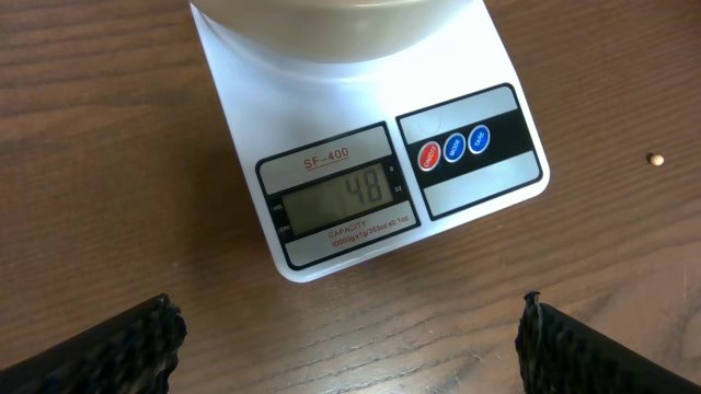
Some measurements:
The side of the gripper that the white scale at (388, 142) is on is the right.
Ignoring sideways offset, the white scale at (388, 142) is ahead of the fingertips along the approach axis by 0.098 meters.
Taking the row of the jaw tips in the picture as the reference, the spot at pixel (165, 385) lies below it.
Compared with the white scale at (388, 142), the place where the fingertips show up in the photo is lower.
